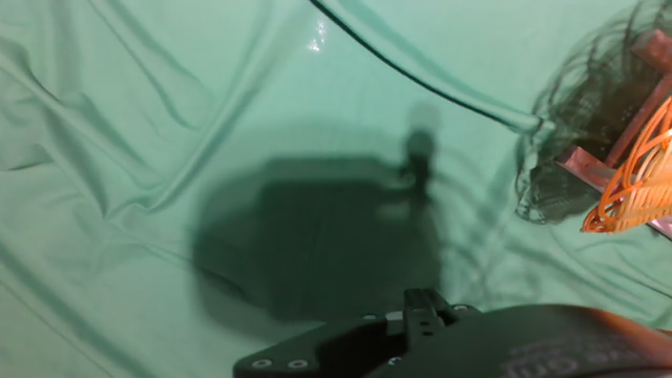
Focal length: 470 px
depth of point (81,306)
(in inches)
16.1 inches.
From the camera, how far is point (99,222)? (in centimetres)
39.4 centimetres.
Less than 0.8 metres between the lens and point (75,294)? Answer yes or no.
Yes.
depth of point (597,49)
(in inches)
16.1 inches.
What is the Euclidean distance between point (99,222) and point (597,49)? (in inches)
17.5 inches.
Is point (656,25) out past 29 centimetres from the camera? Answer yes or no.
Yes.
